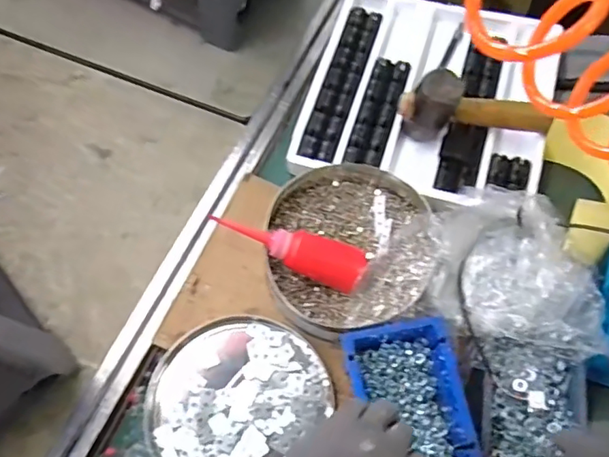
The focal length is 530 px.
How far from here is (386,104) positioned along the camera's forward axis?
677 mm

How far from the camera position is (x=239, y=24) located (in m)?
0.747

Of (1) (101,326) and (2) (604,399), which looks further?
(1) (101,326)

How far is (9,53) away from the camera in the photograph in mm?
816

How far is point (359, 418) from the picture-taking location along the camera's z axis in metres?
0.377

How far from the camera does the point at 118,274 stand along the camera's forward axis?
0.644m

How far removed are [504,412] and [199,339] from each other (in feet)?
1.064

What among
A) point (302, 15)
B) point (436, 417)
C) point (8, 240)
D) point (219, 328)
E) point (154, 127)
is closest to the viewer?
point (436, 417)

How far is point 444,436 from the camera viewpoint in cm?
50.8

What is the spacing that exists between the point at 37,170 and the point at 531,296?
0.617m

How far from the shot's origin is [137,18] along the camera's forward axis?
0.826 metres

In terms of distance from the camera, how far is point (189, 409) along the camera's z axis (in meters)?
0.544

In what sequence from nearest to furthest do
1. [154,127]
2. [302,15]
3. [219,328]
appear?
[219,328], [154,127], [302,15]

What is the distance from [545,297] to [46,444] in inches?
21.25

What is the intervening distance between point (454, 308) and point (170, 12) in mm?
590

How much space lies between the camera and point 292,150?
0.654m

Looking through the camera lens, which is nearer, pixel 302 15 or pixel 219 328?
pixel 219 328

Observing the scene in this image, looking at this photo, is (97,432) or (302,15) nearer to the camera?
(97,432)

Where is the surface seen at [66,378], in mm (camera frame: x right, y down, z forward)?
(-266, 168, 584)

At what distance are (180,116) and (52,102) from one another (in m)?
0.188

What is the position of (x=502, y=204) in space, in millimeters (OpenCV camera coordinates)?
(216, -26, 577)

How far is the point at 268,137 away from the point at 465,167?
10.31 inches

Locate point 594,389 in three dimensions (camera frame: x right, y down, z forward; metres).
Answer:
(0.307, 0.171, 0.553)
